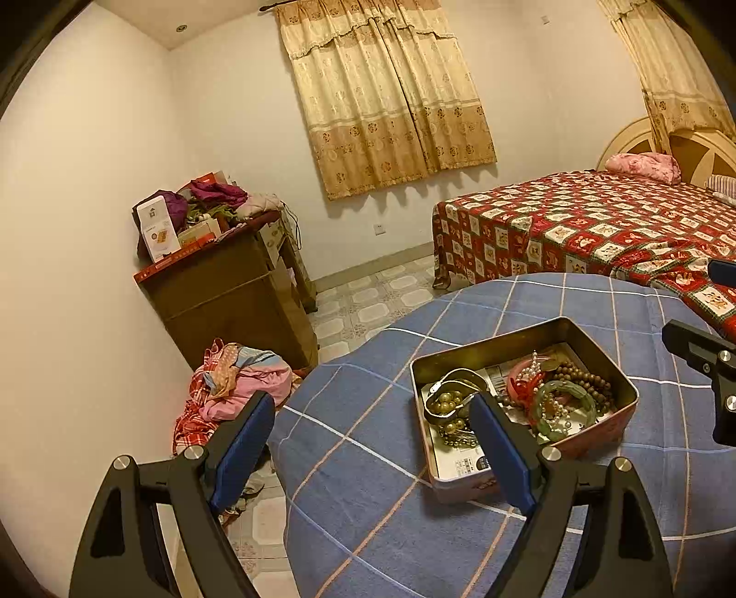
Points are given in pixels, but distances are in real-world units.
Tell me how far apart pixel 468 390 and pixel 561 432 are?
0.105 meters

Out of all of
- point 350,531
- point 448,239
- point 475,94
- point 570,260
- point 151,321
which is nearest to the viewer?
point 350,531

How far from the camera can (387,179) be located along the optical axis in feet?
6.733

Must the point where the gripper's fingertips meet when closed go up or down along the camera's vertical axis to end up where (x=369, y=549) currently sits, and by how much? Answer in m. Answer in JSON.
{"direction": "down", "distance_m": 0.149}

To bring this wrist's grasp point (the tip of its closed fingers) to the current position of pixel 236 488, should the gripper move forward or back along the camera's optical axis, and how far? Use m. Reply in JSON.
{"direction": "back", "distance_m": 0.062}

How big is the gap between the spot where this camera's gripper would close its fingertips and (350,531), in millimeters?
156

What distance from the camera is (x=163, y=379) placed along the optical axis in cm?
94.3

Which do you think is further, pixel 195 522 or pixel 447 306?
pixel 447 306

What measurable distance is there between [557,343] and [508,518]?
22.8cm

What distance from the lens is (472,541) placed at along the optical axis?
0.159 m

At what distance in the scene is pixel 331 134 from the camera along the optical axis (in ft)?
5.968

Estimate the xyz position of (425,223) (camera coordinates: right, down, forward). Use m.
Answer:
(0.472, -0.817, 2.353)

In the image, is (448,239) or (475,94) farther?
(475,94)

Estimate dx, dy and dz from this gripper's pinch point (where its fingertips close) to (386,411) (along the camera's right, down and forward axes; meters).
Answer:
(0.018, 0.070, 0.174)

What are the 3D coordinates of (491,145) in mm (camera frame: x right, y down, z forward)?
(1076, -1530, 2019)

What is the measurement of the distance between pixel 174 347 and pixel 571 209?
1761 millimetres

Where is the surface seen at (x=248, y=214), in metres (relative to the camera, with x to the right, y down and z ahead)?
(-0.654, -0.544, 1.338)

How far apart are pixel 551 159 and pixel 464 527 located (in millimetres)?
3275

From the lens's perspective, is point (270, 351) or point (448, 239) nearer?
point (270, 351)

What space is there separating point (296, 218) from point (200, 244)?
50.24 inches

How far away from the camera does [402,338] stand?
0.413 m

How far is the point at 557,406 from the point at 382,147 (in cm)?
221.3

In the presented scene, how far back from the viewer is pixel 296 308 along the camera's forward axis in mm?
1394

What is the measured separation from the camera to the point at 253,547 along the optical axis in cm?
66.2

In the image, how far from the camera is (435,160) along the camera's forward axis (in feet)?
6.589

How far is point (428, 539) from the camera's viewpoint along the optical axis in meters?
0.170

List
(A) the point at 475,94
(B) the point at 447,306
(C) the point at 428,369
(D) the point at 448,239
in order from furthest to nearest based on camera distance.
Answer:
(A) the point at 475,94 → (D) the point at 448,239 → (B) the point at 447,306 → (C) the point at 428,369
